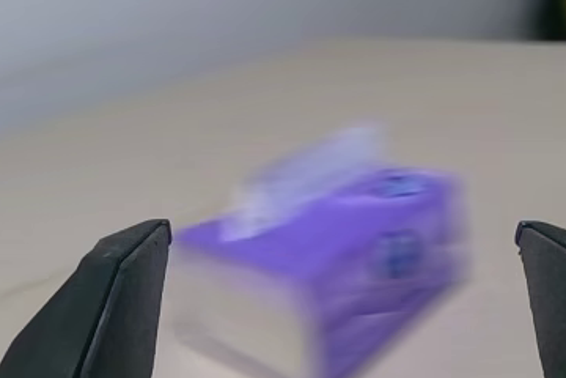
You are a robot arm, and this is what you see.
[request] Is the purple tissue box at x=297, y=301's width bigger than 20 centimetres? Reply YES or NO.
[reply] NO
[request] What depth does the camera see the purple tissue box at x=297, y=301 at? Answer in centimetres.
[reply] 25.1 centimetres
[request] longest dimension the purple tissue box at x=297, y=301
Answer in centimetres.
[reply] 15.3 centimetres
